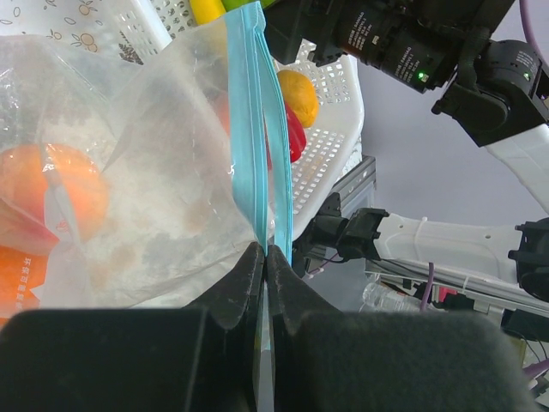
what is distance of the spot at (106, 154) to the camera
I need it in m. Digits only.
0.330

From the camera's viewpoint, is the spot at (490, 293) closer in than the spot at (498, 109)?
Nope.

Report the depth value at the spot at (197, 91). I need it in m. Digits only.
0.295

Work out how far the spot at (487, 85) is from the camera's viewpoint. I need it in m. Digits only.
0.256

Compute the depth of the spot at (127, 214) in camera coordinates. I need it in m. Digits only.
0.359

